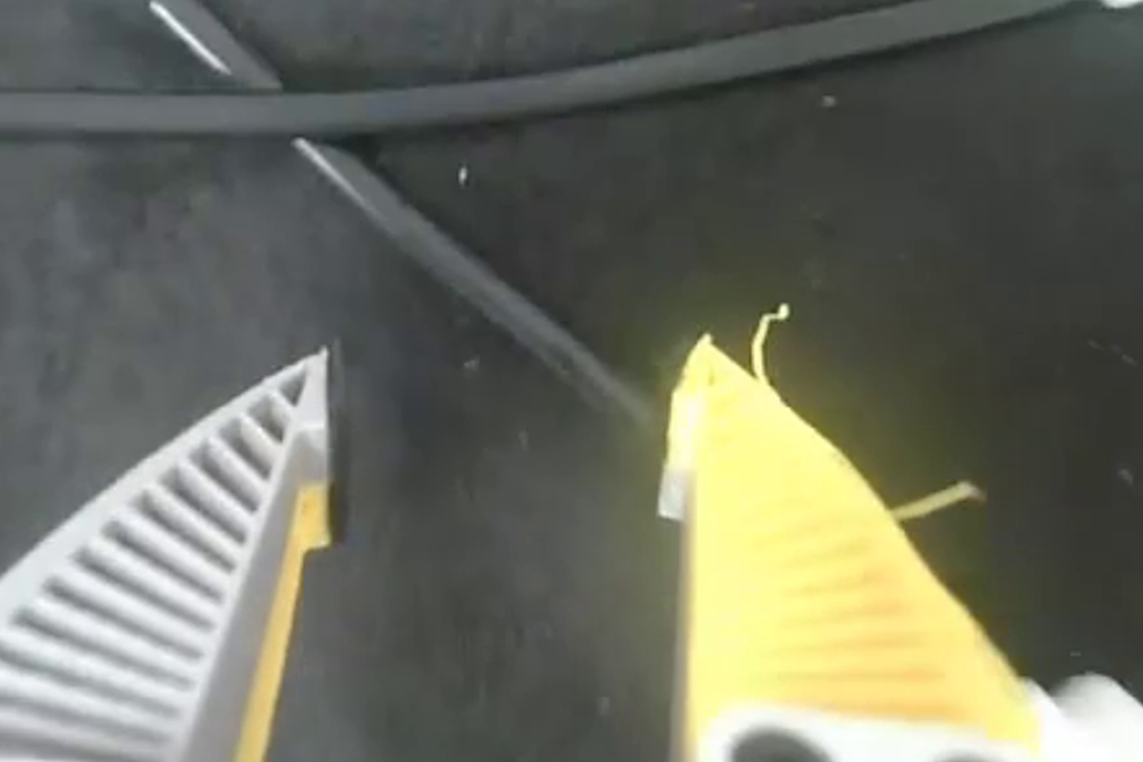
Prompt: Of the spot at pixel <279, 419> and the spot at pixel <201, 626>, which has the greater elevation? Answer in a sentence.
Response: The one that's higher is the spot at pixel <201, 626>.

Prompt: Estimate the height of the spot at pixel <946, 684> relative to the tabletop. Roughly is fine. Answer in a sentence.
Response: Measured up from the tabletop, the spot at pixel <946, 684> is at 6 cm.

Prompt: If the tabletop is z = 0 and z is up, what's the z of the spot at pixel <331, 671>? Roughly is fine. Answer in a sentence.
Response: The spot at pixel <331, 671> is 0 cm above the tabletop.

